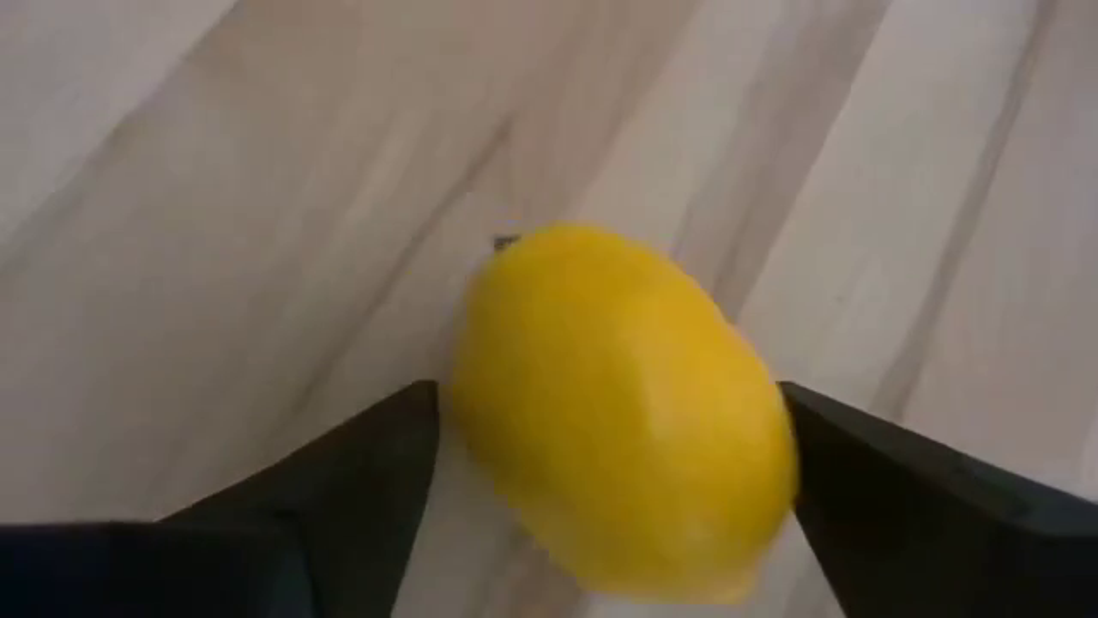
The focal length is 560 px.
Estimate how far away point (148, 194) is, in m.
0.11
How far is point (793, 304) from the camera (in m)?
0.13
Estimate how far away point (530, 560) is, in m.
0.11
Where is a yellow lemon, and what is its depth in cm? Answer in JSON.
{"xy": [620, 412], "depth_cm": 7.8}
